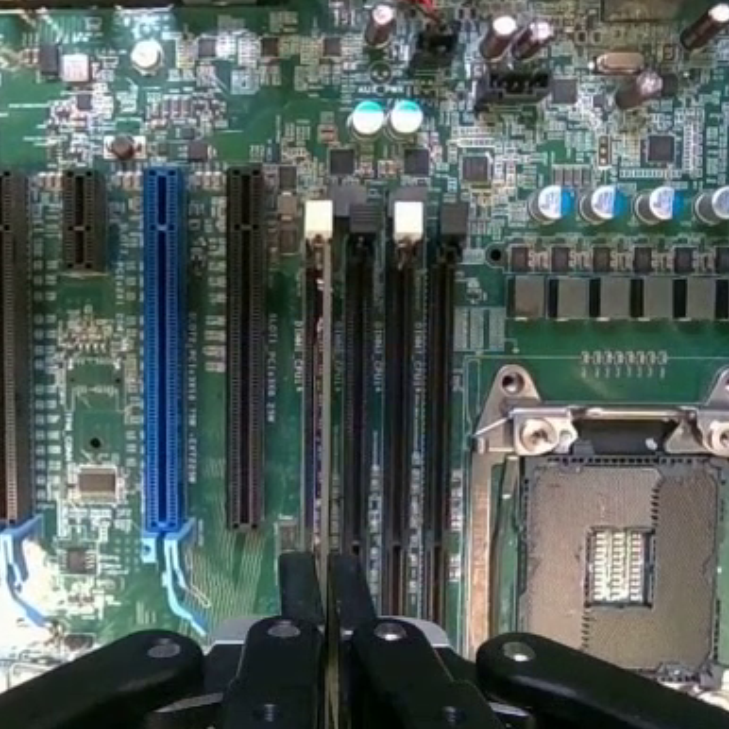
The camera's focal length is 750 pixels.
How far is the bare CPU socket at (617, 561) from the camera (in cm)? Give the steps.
Real size ≈ 5.0 cm
Edges: (521, 558), (717, 565)
Size in the image = √((717 − 521)² + (565 − 558)²) = 196 px
Depth = focal length × real size ÷ size in the image = 750 × 5.0 ÷ 196 = 19.1 cm
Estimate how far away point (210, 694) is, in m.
0.100
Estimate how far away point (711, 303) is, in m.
0.178
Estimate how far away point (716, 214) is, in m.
0.176
